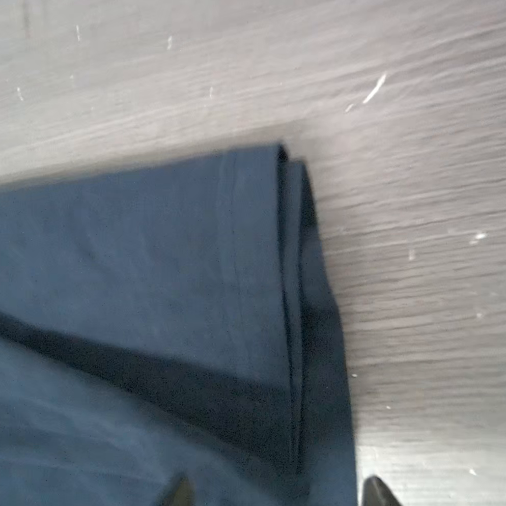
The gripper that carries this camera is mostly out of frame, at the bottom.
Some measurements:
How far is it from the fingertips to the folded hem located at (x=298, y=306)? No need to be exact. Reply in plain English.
Right now, the folded hem located at (x=298, y=306) is 3 in from the gripper tips.
